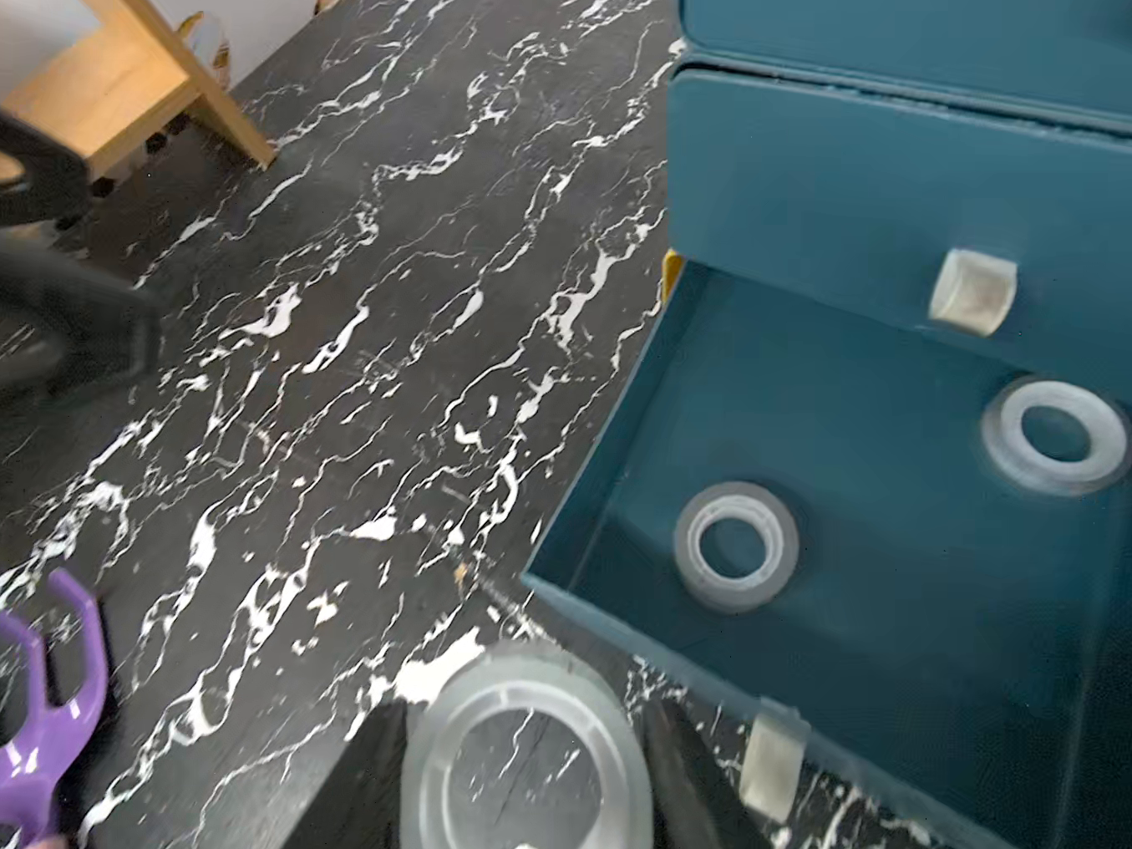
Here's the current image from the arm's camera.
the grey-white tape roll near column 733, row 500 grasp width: 50 millimetres
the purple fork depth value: 254 millimetres
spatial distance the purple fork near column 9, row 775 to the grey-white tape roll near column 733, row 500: 344 millimetres
